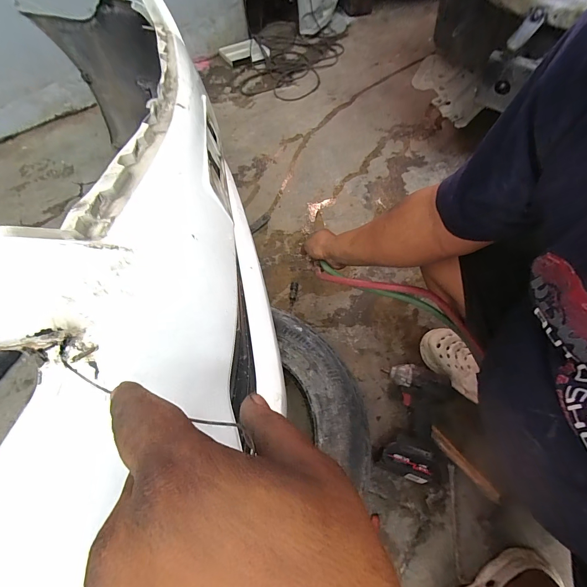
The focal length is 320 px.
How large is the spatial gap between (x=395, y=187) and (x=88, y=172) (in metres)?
1.15

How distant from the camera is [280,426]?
0.479 ft

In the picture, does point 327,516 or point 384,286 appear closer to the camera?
point 327,516

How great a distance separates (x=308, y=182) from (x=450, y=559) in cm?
109.6

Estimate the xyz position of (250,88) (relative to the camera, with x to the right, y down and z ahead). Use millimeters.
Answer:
(-209, -986, 1517)

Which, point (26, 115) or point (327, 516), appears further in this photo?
point (26, 115)

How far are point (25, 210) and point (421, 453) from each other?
1.41 m

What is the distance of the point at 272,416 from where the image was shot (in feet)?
0.50

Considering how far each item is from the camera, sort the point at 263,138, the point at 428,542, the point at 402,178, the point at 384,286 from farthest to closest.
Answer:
the point at 263,138
the point at 402,178
the point at 428,542
the point at 384,286

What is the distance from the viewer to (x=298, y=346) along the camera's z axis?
25.26 inches

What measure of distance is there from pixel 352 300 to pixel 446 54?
103.3cm

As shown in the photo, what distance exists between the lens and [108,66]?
1.17m

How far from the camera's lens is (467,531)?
1.962 feet

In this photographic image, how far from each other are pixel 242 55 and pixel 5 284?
1935 millimetres

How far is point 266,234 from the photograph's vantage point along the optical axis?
1.03 m

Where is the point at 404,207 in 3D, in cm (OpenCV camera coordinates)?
(16.3, -12.7, 46.4)

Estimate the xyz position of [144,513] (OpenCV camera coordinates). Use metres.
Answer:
(-0.043, 0.064, 0.092)

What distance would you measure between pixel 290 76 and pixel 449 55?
74.2cm

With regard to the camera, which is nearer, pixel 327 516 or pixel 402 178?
pixel 327 516

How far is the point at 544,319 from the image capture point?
0.29 meters

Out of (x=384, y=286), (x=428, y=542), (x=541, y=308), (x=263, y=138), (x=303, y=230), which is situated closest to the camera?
(x=541, y=308)

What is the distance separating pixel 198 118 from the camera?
1.869 ft

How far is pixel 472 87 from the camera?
3.288 feet
